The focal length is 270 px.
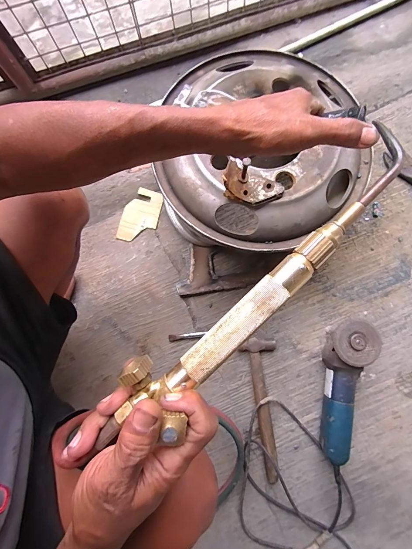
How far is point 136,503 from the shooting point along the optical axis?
7.32 inches

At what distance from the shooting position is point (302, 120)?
24.3 centimetres

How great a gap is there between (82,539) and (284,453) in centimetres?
52.3

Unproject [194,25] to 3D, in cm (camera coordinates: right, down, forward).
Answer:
(-3.2, -69.5, 73.8)

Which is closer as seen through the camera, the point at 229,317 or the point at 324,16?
the point at 229,317

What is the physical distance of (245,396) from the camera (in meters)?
0.614

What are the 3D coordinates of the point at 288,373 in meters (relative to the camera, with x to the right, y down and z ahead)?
(0.192, 0.230, 0.618)

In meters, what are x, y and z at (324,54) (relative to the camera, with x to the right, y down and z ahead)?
(0.349, -0.649, 0.777)

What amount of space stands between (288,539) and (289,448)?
0.171 meters

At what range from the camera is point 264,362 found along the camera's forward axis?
623 millimetres

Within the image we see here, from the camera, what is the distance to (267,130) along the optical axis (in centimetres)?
24.4

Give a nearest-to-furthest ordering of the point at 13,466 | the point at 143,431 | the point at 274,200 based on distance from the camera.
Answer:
the point at 143,431
the point at 13,466
the point at 274,200

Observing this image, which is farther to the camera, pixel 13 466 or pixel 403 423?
pixel 403 423

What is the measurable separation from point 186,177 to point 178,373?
380 mm

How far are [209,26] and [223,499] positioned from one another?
1.182 metres

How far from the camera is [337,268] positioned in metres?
0.654

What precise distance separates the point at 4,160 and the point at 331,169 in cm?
48.6

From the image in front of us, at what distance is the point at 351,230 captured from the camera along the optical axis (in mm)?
672

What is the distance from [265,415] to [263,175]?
49.3cm

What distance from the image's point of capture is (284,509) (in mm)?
564

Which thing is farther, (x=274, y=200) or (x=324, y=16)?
(x=324, y=16)

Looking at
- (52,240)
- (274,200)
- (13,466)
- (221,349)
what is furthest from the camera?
(274,200)

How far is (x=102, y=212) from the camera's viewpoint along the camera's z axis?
2.332ft
